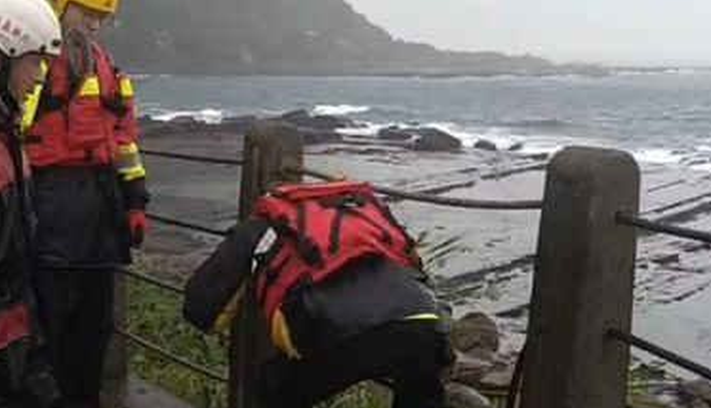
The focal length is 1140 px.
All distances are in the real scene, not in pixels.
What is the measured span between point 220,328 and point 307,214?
18.4 inches

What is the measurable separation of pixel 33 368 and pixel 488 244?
19.6 m

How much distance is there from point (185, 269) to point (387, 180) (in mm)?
19319

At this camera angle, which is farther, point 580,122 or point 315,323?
point 580,122

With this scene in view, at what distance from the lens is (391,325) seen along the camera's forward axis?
3332mm

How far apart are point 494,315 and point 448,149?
100 feet

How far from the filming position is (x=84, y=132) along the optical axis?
13.3 ft

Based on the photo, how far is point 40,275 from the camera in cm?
412

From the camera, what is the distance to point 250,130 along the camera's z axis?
4314 millimetres

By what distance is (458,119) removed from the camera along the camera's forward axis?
78593mm

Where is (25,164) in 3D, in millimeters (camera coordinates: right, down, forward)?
(-912, -109, 3111)

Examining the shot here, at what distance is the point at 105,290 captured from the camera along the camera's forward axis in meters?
4.42

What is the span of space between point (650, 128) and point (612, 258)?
6877 centimetres

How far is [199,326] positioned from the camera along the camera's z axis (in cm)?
342

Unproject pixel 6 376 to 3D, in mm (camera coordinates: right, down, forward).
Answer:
(-911, 450, 2922)

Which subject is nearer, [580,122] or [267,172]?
[267,172]

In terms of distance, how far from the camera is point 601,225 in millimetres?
3137

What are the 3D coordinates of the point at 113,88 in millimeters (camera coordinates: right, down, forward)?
(-884, -422, 4133)

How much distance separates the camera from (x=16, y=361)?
2.97 m

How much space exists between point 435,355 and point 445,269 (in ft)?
52.4

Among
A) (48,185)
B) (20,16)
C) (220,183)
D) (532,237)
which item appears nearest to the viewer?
(20,16)

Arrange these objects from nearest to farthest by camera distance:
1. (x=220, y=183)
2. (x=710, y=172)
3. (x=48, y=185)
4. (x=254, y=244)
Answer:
(x=254, y=244) → (x=48, y=185) → (x=220, y=183) → (x=710, y=172)

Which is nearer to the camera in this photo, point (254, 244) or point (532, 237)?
point (254, 244)
